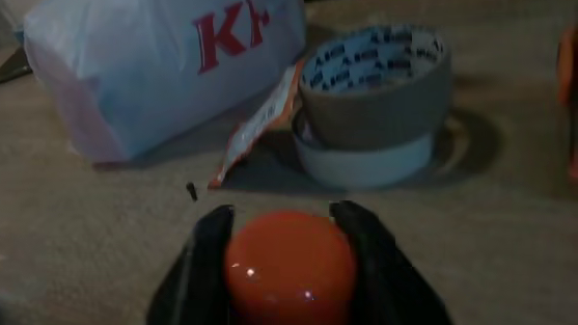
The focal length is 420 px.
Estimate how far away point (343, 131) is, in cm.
20.2
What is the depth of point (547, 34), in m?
0.278
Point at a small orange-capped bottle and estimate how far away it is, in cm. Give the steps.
Position in the image: (289, 285)
Edge pixels: (230, 300), (349, 308)
Size in the image = √((349 − 230)² + (308 − 300)²) = 119 px
Real size ≈ 2.2 cm
Distance from the camera = focal length × real size ÷ size in the image = 420 × 2.2 ÷ 119 = 7.8 cm
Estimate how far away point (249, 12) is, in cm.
29.1
